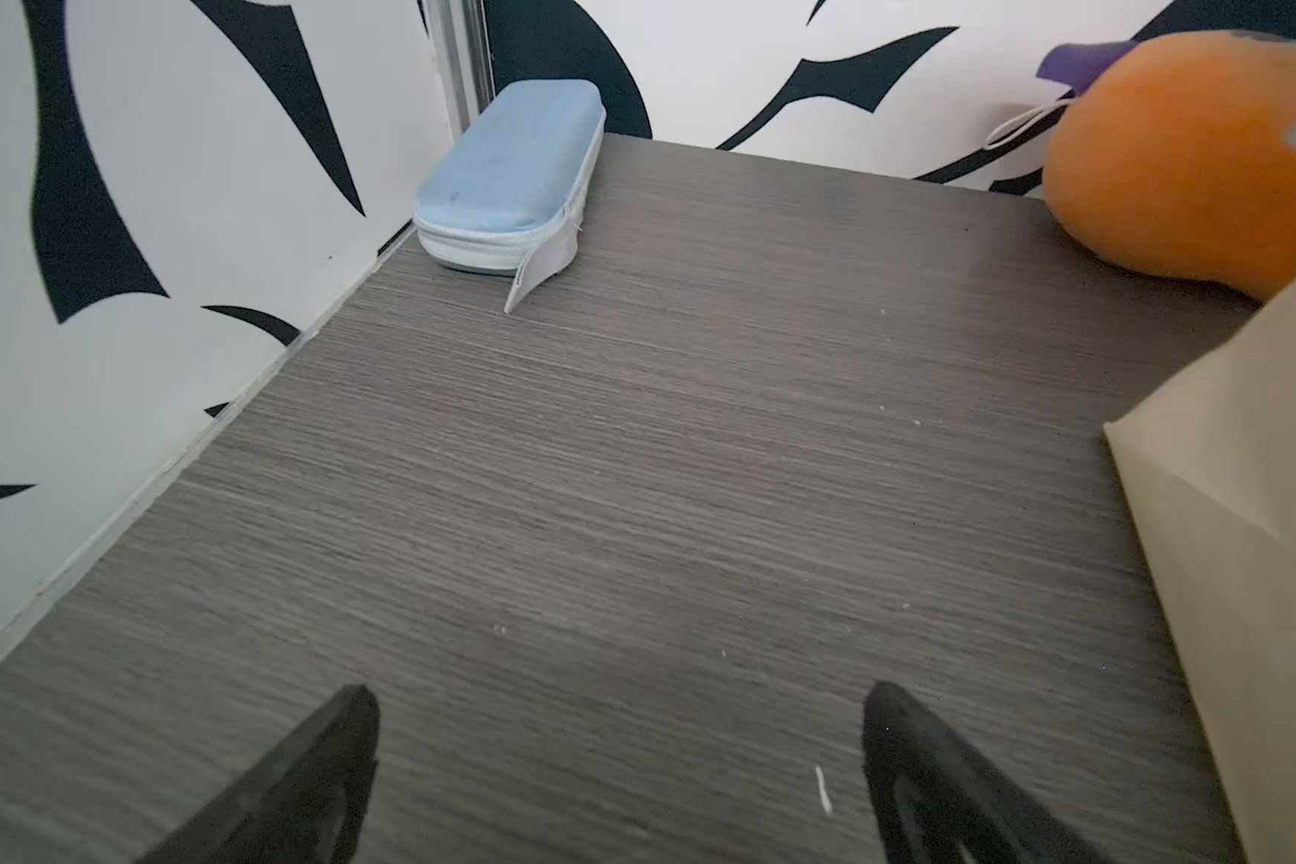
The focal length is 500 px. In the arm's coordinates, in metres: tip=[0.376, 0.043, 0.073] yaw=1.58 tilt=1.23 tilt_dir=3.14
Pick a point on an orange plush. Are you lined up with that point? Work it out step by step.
Orange plush: pixel (1185, 162)
Where the gripper would land if lowered straight down: (604, 778)
Error right in the image ≈ 0.267 m
Error up in the image ≈ 0.217 m
Image right, in the arm's axes = (cos(yaw), sin(yaw)) = (cos(1.58), sin(1.58)) = (-0.009, 1.000)
Image up, in the arm's axes = (-sin(yaw), cos(yaw)) = (-1.000, -0.009)
Move = error right × image right + error up × image up = 0.267 × (-0.009, 1.000) + 0.217 × (-1.000, -0.009) = (-0.219, 0.265) m
Goal = tip + move = (0.376, 0.043) + (-0.219, 0.265) = (0.157, 0.308) m
Distance to move = √((-0.219)² + 0.265²) = 0.344 m
Lined up (within 0.02 m)? 0.344 ≥ 0.02, so no
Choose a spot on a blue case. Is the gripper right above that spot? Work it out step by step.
Blue case: pixel (512, 173)
Where the gripper would land if lowered straight down: (604, 778)
Error right in the image ≈ -0.052 m
Error up in the image ≈ 0.245 m
Image right, in the arm's axes = (cos(yaw), sin(yaw)) = (cos(1.58), sin(1.58)) = (-0.009, 1.000)
Image up, in the arm's axes = (-sin(yaw), cos(yaw)) = (-1.000, -0.009)
Move = error right × image right + error up × image up = -0.052 × (-0.009, 1.000) + 0.245 × (-1.000, -0.009) = (-0.245, -0.054) m
Goal = tip + move = (0.376, 0.043) + (-0.245, -0.054) = (0.131, -0.011) m
Distance to move = √((-0.245)² + (-0.054)²) = 0.251 m
Lined up (within 0.02 m)? 0.251 ≥ 0.02, so no
